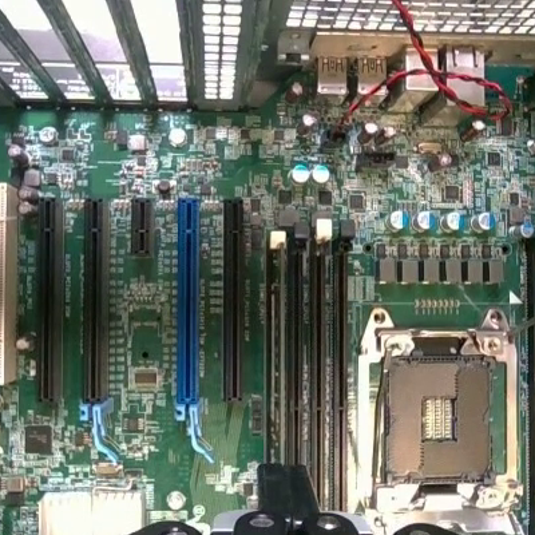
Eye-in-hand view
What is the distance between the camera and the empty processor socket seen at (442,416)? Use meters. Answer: The camera is separated from the empty processor socket seen at (442,416) by 0.245 m.
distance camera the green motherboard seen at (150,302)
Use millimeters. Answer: Looking through the camera, the green motherboard seen at (150,302) is about 240 mm away.
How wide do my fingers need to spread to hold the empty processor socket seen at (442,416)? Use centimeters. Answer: From the image, the width of the empty processor socket seen at (442,416) is estimated at 4.7 cm.
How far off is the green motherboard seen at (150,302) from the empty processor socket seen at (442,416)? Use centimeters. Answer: The estimated distance from the green motherboard seen at (150,302) to the empty processor socket seen at (442,416) is 14.5 cm.
